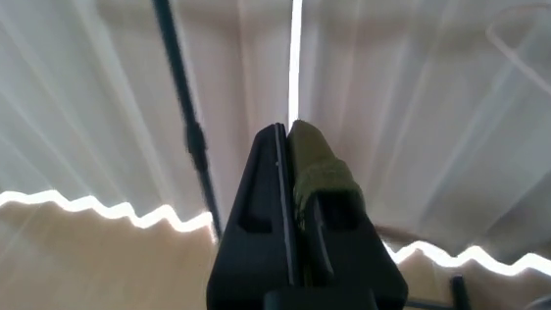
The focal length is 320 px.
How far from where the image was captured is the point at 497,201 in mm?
856

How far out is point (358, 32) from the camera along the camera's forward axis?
0.568 metres

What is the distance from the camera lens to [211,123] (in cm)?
75.5

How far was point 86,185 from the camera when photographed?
3.715 ft

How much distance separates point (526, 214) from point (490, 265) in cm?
32.2

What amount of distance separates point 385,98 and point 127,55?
0.554 m

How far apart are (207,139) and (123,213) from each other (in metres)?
0.705

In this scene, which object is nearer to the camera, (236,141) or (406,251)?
(236,141)

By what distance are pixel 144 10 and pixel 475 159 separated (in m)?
0.788

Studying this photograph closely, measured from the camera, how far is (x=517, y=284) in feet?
3.707

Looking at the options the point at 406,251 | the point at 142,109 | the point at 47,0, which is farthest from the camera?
the point at 406,251

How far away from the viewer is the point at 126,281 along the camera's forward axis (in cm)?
118.5

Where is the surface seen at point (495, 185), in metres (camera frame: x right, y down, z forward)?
(0.548, 0.077, 0.813)

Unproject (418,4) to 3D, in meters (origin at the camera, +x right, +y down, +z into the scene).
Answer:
(0.230, -0.244, 0.517)

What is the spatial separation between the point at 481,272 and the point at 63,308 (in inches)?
59.19

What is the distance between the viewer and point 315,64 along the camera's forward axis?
0.625 meters

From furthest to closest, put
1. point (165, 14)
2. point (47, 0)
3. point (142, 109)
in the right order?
point (142, 109)
point (47, 0)
point (165, 14)

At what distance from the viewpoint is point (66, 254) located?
125.4cm

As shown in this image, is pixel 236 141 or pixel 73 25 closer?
pixel 73 25

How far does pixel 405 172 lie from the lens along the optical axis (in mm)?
828

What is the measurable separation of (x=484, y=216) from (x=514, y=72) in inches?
18.97

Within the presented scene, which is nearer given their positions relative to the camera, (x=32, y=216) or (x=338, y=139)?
(x=338, y=139)

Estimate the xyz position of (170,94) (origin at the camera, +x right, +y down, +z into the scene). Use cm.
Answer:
(-25.3, -14.5, 74.8)
